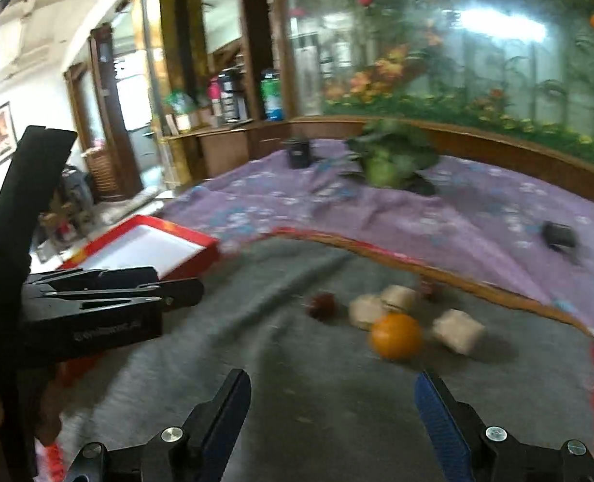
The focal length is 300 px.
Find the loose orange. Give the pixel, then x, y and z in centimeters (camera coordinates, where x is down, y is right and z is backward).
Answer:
[396,336], at (6.2, 6.6, -18.3)

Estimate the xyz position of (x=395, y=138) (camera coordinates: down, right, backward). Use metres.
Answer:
(-0.161, 0.143, -0.417)

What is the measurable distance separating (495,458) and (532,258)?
1.070 feet

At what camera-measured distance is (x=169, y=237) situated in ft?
1.39

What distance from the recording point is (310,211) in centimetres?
42.7

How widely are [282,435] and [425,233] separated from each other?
276 millimetres

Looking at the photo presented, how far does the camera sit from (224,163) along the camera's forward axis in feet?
5.90

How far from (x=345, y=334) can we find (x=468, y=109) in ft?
4.29

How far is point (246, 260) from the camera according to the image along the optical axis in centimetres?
32.9

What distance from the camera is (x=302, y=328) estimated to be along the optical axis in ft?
0.77

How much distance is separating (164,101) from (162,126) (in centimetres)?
20.2

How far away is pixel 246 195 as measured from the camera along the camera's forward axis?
1.747ft

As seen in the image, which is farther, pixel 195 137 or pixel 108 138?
pixel 108 138

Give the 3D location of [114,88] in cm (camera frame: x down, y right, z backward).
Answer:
(-200.3, -227.1, -283.3)

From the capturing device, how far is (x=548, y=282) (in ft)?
0.77

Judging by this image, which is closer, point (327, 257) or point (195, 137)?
point (327, 257)

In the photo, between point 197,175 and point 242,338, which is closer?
point 242,338

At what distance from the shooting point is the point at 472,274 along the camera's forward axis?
255 mm
